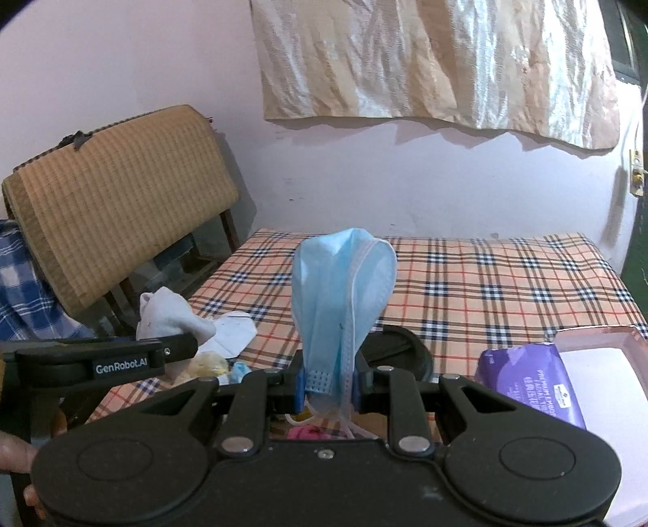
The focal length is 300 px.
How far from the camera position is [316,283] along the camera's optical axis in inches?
4.85

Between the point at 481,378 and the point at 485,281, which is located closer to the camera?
the point at 481,378

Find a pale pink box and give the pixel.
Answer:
(608, 389)

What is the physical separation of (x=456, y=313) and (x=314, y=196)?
846 millimetres

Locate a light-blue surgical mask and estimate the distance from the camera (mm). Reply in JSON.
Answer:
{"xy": [340, 300], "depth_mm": 116}

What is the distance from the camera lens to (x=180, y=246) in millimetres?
954

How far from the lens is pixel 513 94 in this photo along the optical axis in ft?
2.179

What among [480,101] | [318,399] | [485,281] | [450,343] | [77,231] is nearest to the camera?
[318,399]

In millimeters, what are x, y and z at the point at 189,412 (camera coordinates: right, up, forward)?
(-34, -32, 66)

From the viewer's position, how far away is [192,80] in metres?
0.971

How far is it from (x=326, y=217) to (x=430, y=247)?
653 mm

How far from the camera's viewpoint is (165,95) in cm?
104.1

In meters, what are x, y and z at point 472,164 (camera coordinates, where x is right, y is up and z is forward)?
(0.487, 0.400, 0.864)

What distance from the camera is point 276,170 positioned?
1.131 meters

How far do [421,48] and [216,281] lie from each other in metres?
0.894

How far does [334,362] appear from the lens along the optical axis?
11.2 centimetres

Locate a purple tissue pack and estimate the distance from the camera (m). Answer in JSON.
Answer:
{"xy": [523, 373], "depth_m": 0.239}

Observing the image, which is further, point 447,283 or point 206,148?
point 206,148

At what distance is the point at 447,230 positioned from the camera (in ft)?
3.381

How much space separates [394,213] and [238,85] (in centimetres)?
78.5
